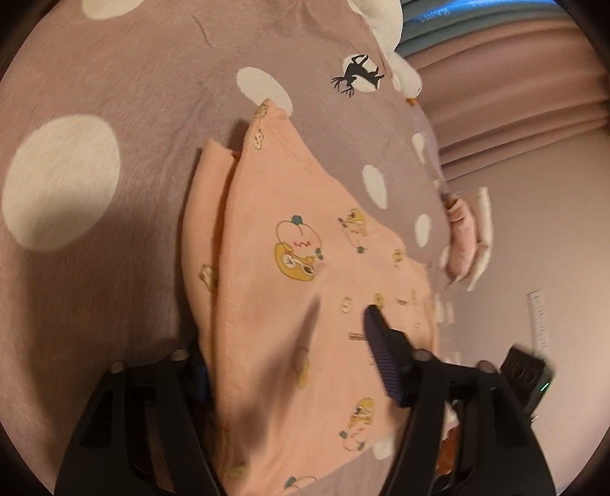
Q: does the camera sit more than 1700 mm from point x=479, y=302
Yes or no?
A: No.
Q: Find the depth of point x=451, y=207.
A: 507 mm.
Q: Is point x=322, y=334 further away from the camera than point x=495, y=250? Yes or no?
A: No.
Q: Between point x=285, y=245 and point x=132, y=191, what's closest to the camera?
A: Point x=132, y=191.
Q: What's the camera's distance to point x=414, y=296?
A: 303 mm.
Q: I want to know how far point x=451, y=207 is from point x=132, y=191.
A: 625 mm.
